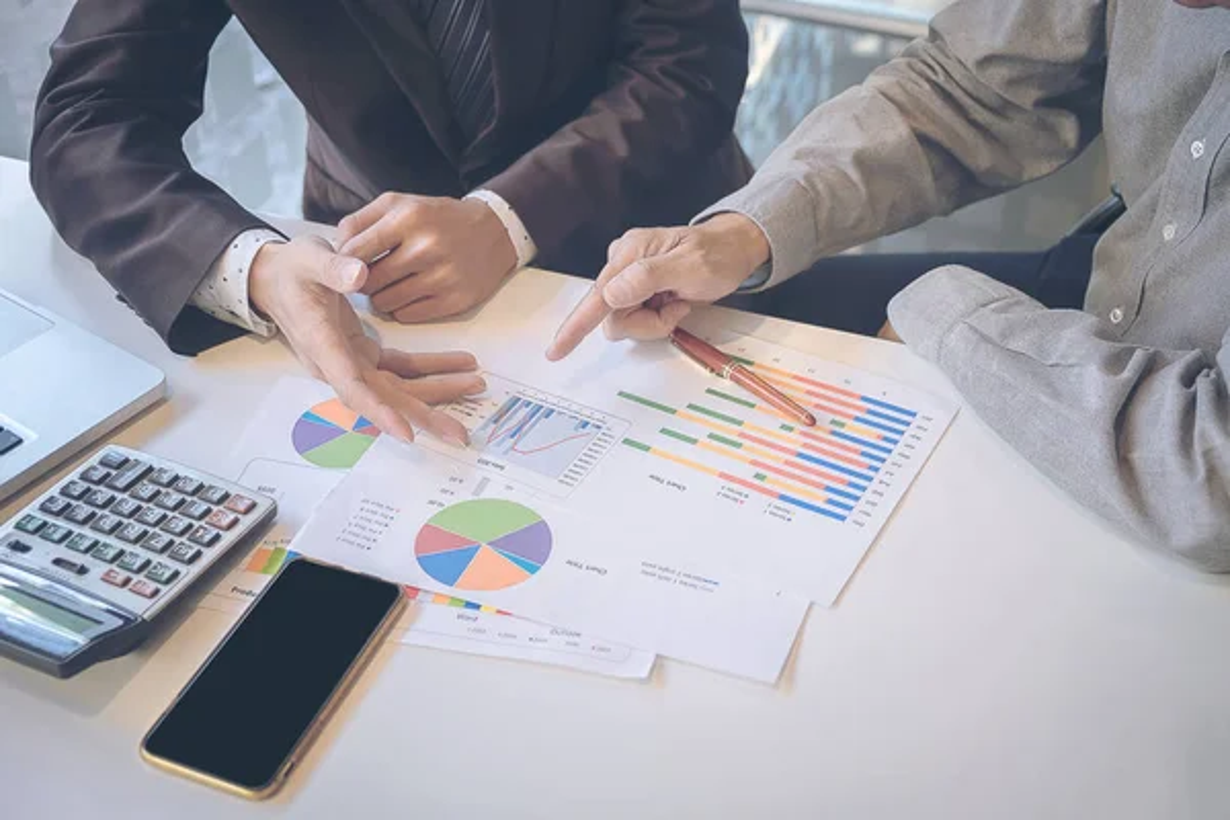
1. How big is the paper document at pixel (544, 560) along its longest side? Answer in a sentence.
I'd guess 11.2 in.
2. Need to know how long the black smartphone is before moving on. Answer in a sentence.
I'd guess 5.9 in.
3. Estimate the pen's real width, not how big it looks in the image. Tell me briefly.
Looks like 0.5 in.
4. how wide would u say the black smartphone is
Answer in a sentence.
My estimate is 2.8 in.
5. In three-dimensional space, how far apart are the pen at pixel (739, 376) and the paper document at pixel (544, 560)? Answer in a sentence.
That's roughly 8.3 in.
